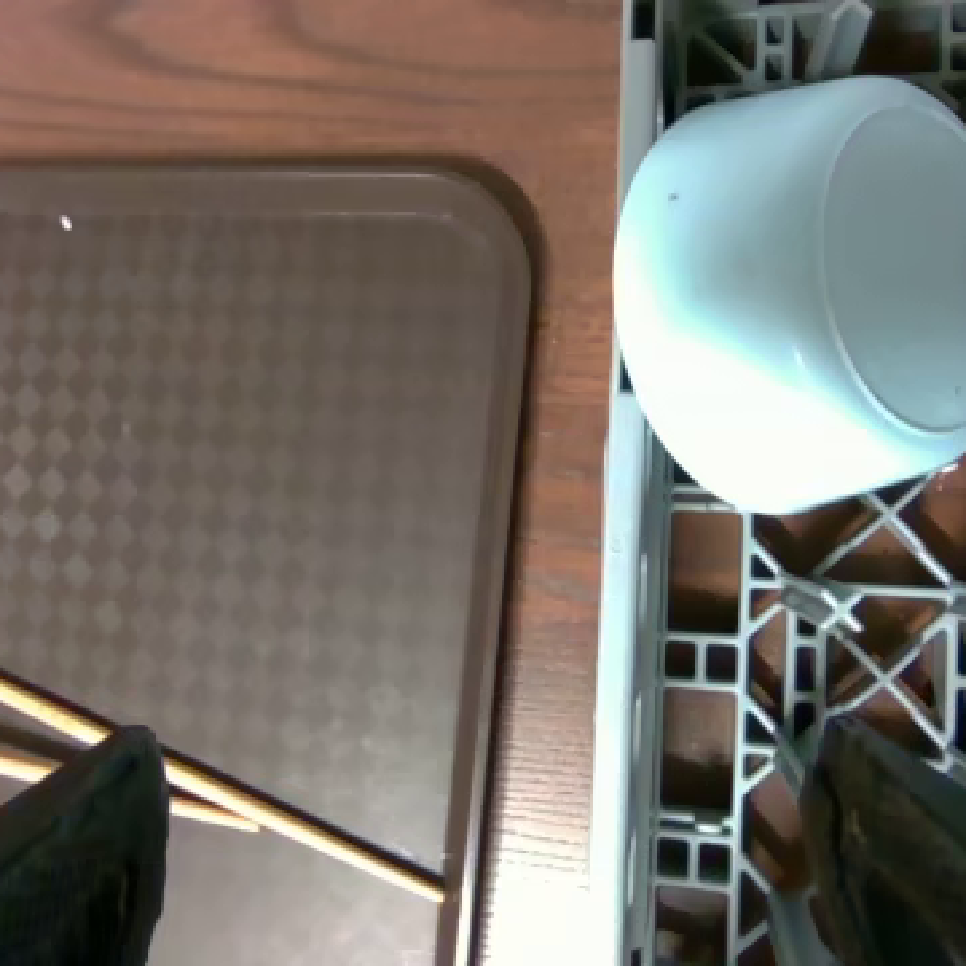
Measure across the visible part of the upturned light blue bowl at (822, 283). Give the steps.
True size: about 10.4 cm
Opposite edges: (767, 92), (867, 491)
Apparent size = sqrt((867 - 767)^2 + (491 - 92)^2) = 411 px
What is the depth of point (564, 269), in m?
0.33
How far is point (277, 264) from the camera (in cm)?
35.9
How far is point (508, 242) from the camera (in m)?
0.34
